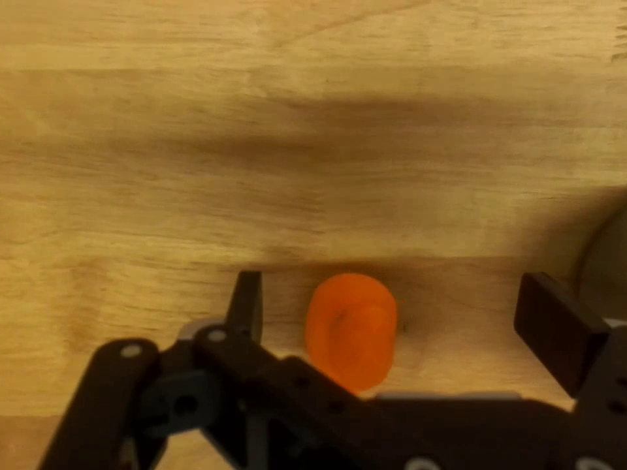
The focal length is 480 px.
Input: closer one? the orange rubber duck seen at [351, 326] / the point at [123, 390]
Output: The point at [123, 390] is in front.
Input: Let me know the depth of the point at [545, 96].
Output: It's 19.1 cm away.
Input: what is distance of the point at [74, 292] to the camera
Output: Around 20.7 cm.
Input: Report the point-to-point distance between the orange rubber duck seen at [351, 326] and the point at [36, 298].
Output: About 13.9 cm apart.
